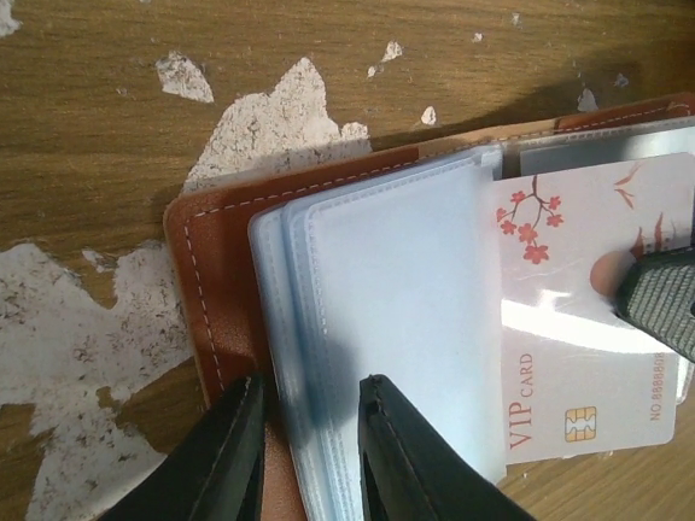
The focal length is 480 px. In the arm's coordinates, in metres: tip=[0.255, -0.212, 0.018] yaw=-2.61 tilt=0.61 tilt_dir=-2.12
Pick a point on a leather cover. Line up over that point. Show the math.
Leather cover: at (205, 222)
Spot straight below the gripper: (310, 406)
Error right in the picture ~ -0.018 m
Error up in the picture ~ 0.038 m
Picture right, in the arm's axes = (cos(yaw), sin(yaw)) = (cos(-2.61), sin(-2.61)) = (-0.862, -0.507)
Picture up, in the arm's axes = (-sin(yaw), cos(yaw)) = (0.507, -0.862)
Move = error right * picture right + error up * picture up = -0.018 * (-0.862, -0.507) + 0.038 * (0.507, -0.862) = (0.035, -0.024) m
Target = tip + move = (0.255, -0.212) + (0.035, -0.024) = (0.290, -0.236) m
Length of the move = sqrt(0.035**2 + (-0.024)**2) = 0.042 m
Lined up before moving (within 0.02 m)? 0.042 >= 0.02, so no
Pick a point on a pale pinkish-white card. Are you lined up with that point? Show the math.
Pale pinkish-white card: at (589, 382)
Spot straight below the gripper: (310, 406)
Error right in the picture ~ 0.080 m
Error up in the picture ~ -0.011 m (as if seen from straight overhead; perspective puts the point's pixel above the landing spot)
Picture right, in the arm's axes = (cos(yaw), sin(yaw)) = (cos(-2.61), sin(-2.61)) = (-0.862, -0.507)
Picture up, in the arm's axes = (-sin(yaw), cos(yaw)) = (0.507, -0.862)
Move = error right * picture right + error up * picture up = 0.080 * (-0.862, -0.507) + (-0.011) * (0.507, -0.862) = (-0.075, -0.031) m
Target = tip + move = (0.255, -0.212) + (-0.075, -0.031) = (0.180, -0.243) m
Length of the move = sqrt((-0.075)**2 + (-0.031)**2) = 0.081 m
Lined up (within 0.02 m)? 0.081 >= 0.02, so no
